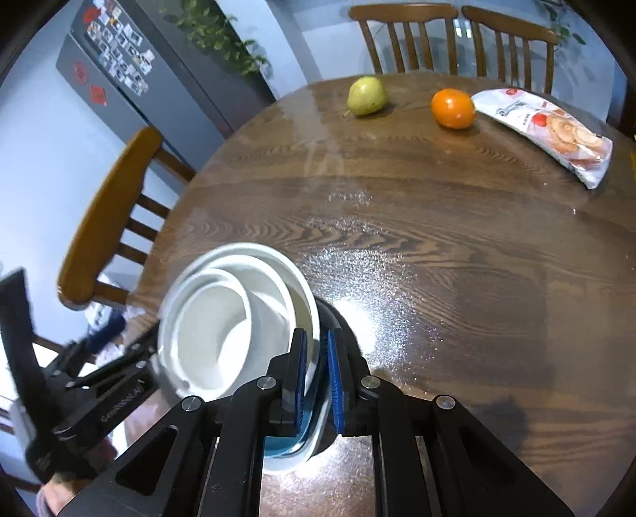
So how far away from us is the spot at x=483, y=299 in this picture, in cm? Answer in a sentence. The spot at x=483, y=299 appears at a camera distance of 16.3 centimeters.
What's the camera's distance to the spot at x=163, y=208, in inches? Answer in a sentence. The distance between the lens and the spot at x=163, y=208 is 18.7 inches.
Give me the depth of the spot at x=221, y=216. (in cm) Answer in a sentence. Seen from the camera, the spot at x=221, y=216 lies at a depth of 31.8 centimeters.
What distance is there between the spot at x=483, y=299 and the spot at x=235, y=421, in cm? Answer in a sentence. The actual distance between the spot at x=483, y=299 and the spot at x=235, y=421 is close to 19.1 centimeters.
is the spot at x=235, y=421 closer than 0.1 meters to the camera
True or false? True
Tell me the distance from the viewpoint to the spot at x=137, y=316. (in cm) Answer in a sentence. The distance from the camera to the spot at x=137, y=316 is 30.2 centimeters.
